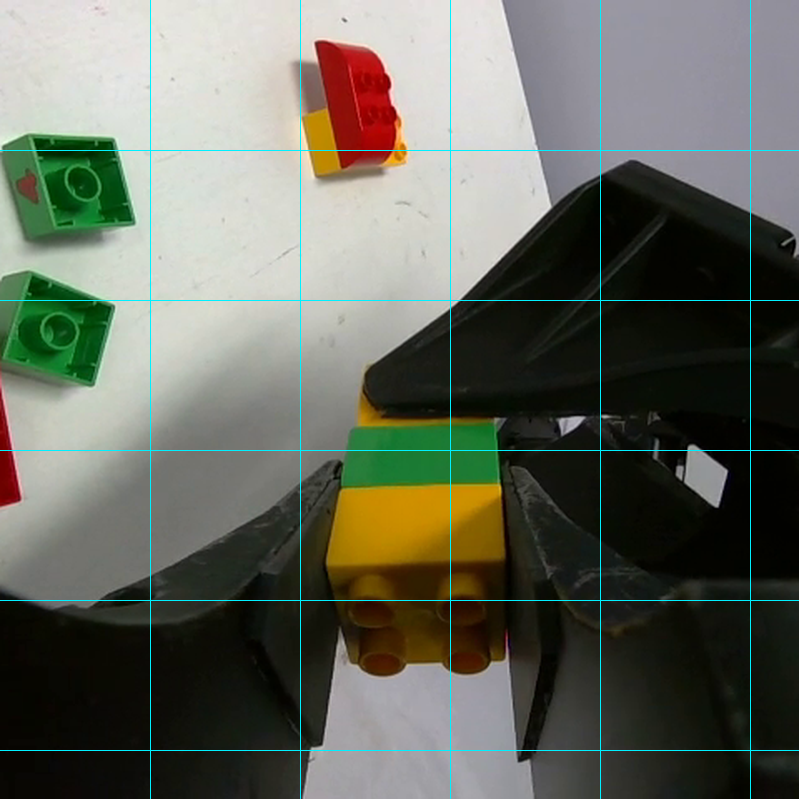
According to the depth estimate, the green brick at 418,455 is 13.3 cm from the camera.
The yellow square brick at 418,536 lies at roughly 11.6 cm from the camera.
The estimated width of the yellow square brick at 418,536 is 3.0 cm.
